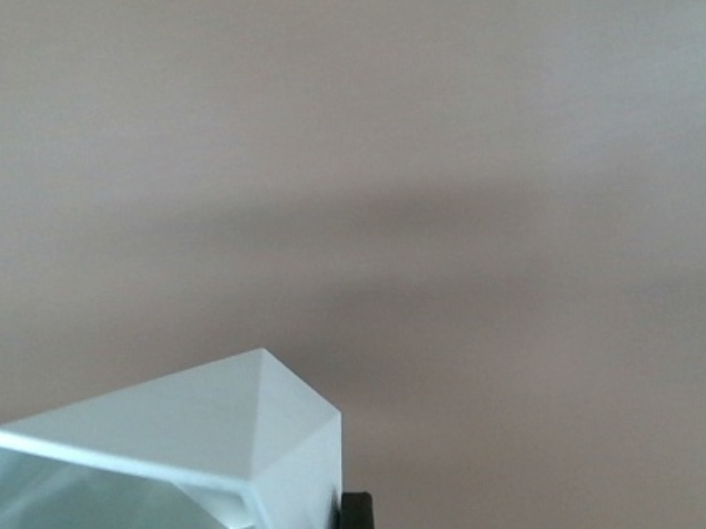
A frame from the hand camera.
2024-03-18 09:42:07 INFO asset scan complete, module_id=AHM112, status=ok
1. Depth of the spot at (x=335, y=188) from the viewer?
It's about 418 millimetres away.
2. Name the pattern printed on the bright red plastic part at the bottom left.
The part at the bottom left is not red but pale white or light grey, and it has no visible printed pattern.
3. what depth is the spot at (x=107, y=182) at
Estimated at 474 millimetres.
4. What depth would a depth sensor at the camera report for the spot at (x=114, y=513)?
The camera is 169 millimetres from the spot at (x=114, y=513).
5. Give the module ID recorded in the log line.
AHM112
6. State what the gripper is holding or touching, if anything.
No object can be seen held by the gripper in this view.
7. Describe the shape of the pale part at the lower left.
Angular and faceted, with an open hollow
